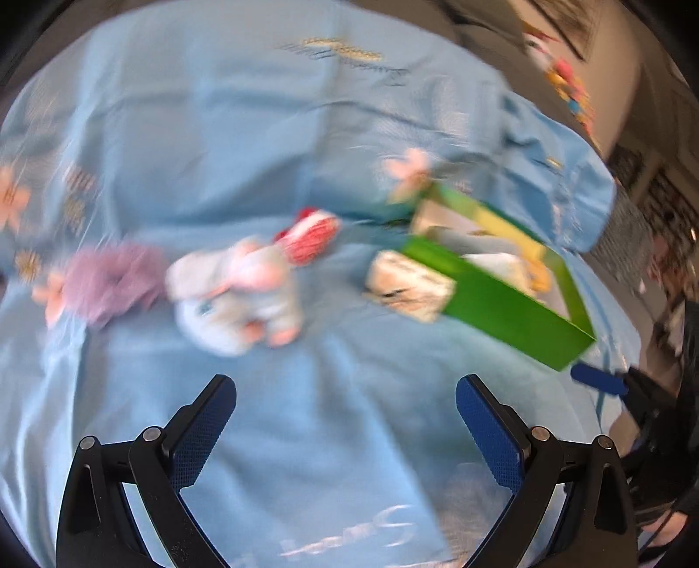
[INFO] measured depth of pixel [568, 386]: 25 centimetres.
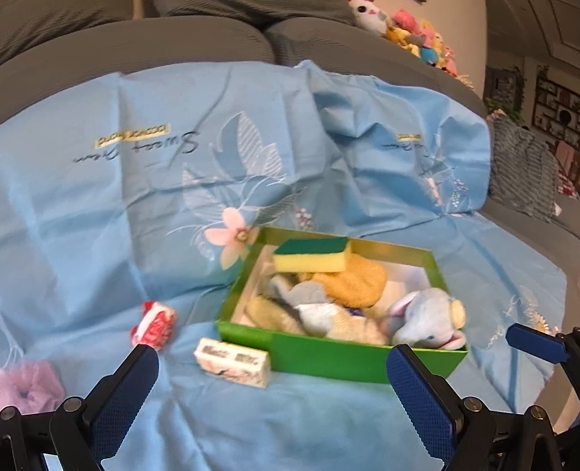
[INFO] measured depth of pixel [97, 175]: 27 centimetres.
